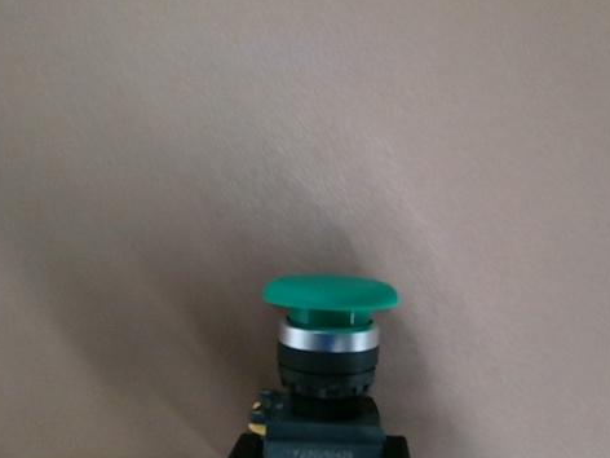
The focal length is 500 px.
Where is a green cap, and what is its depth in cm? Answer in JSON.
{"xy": [330, 295], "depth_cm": 13.4}
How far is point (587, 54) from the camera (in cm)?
16.2
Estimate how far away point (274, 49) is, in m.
0.154
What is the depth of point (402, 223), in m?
0.161
